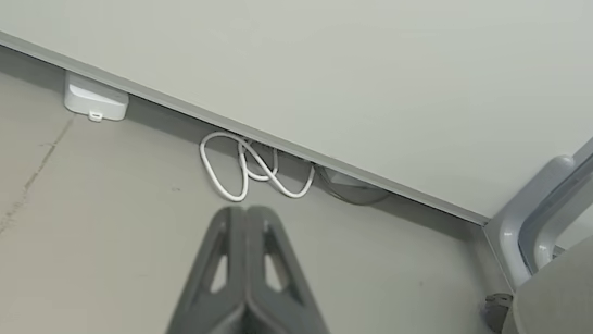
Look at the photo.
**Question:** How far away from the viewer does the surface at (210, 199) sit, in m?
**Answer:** 0.784 m.

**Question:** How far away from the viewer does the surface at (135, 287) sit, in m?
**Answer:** 0.618 m.

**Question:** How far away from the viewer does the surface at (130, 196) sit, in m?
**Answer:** 0.720 m.

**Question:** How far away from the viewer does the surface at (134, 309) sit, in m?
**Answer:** 0.595 m.

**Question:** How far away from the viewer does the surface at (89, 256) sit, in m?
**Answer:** 0.619 m.

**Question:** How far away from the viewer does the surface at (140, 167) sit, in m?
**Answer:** 0.770 m.

